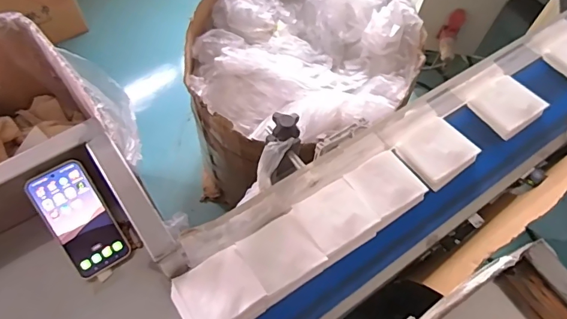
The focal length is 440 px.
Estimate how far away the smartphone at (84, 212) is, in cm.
59.8
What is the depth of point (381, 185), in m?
0.66
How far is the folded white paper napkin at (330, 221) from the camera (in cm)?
63.5
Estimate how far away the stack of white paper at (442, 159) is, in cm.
70.6
